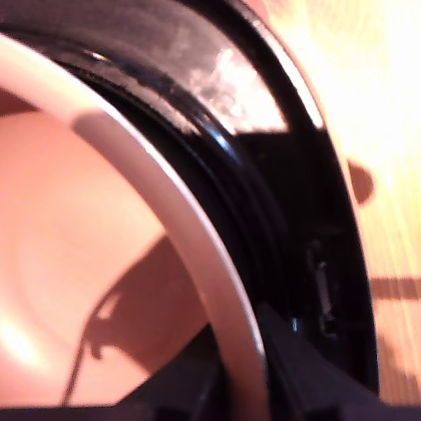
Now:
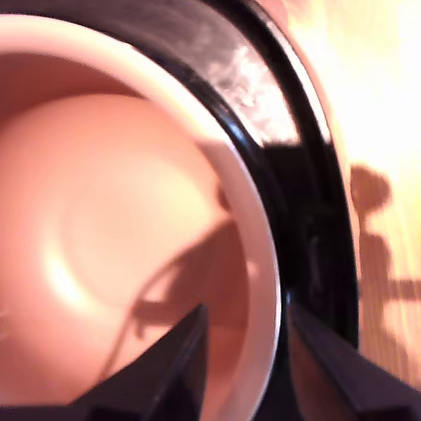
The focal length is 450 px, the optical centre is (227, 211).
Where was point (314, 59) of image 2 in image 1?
[299, 58]
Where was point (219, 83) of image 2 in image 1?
[203, 92]
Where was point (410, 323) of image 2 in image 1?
[414, 328]
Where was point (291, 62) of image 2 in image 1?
[284, 65]
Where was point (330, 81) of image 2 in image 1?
[317, 80]
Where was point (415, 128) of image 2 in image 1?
[408, 124]
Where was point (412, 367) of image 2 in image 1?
[420, 373]
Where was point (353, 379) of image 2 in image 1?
on the gripper
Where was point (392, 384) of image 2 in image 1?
on the gripper
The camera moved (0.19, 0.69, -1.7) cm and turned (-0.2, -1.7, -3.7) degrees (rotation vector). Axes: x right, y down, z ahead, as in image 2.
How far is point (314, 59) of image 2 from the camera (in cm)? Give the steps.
Same point in image 1: (299, 58)
Lens distortion: small
Corrected for the turn = (299, 58) rotated by (0.2, 1.7, 3.7) degrees = (323, 61)
Shift in x = 323 − 314 = 9 px, too small to triangulate
Depth ≈ 30.3 cm
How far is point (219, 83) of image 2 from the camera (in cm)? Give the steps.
Same point in image 1: (203, 92)
Lens distortion: small
Corrected for the turn = (203, 92) rotated by (0.2, 1.7, 3.7) degrees = (224, 90)
Shift in y = 90 − 83 = 7 px, too small to triangulate
Depth ≈ 14.8 cm
